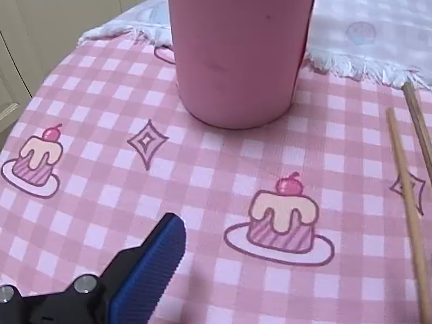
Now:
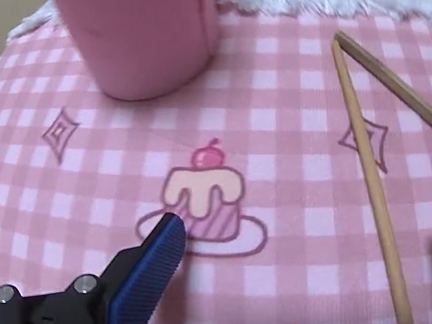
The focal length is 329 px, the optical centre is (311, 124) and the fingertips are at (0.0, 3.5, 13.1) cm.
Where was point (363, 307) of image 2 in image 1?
[400, 311]
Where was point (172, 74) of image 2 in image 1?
[264, 114]
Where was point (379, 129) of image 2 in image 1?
[419, 181]
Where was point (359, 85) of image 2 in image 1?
[406, 146]
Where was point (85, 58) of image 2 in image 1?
[182, 81]
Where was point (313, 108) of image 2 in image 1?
[372, 159]
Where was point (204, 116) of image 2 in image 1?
[286, 153]
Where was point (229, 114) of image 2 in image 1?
[307, 154]
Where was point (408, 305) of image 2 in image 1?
[431, 313]
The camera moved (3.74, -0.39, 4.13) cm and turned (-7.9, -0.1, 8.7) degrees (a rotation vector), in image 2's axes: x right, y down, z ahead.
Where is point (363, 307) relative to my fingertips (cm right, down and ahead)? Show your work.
Match in image 1: (400, 311)
Lens distortion: too large to triangulate
Depth by eye ~ 11.1 cm
Right of the camera ~ 2.0 cm
Down from the camera ~ 7.0 cm
Offset = (right, down, depth) - fingertips = (2.0, 7.0, 11.1) - (0.0, 3.5, 13.1) = (2.0, 3.5, -2.0) cm
Between the fingers? no
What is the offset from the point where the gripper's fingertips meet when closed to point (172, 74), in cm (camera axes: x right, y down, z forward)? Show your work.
Match in image 1: (264, 114)
Lens distortion: too large to triangulate
Depth by eye ~ 14.9 cm
Right of the camera ~ -6.8 cm
Down from the camera ~ -2.4 cm
Offset = (right, down, depth) - fingertips = (-6.8, -2.4, 14.9) - (0.0, 3.5, 13.1) = (-6.8, -5.9, 1.8) cm
Between the fingers? no
